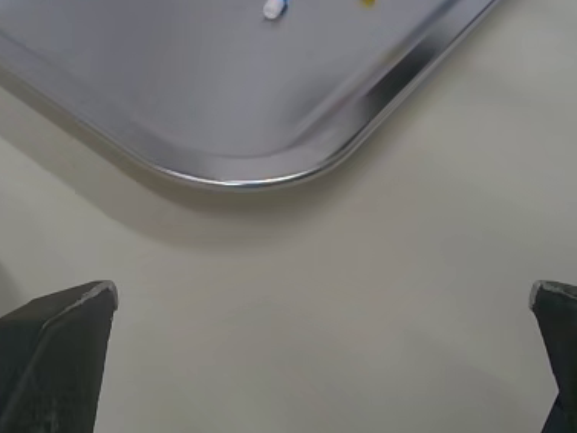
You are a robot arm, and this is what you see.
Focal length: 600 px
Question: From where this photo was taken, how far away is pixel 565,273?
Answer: Looks like 0.201 metres.

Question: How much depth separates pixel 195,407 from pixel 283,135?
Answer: Pixel 283,135 is farther by 0.062 metres.

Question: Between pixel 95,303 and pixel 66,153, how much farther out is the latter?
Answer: Close to 0.105 metres.

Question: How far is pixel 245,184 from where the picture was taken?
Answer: Pixel 245,184 sits about 0.168 metres away.

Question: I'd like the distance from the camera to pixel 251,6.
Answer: Somewhere near 0.264 metres.

